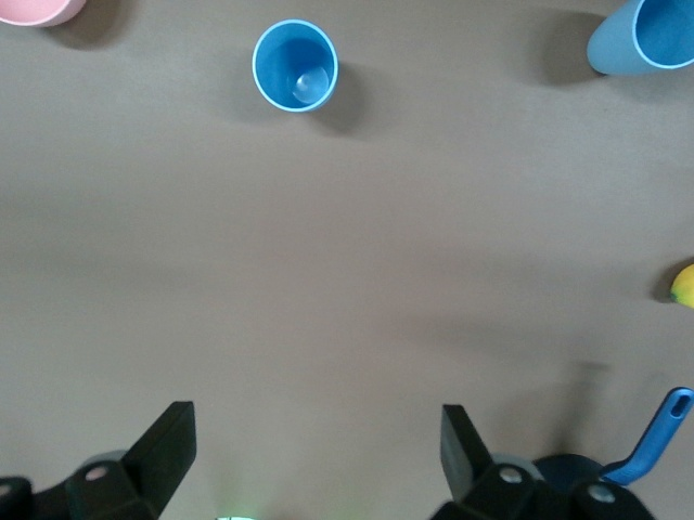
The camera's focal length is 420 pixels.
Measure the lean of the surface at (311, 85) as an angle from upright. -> ~86°
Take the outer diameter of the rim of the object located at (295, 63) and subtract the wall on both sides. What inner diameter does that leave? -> ~71 mm
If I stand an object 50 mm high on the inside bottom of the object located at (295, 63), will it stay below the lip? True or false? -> true
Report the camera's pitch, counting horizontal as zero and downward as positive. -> ~74°
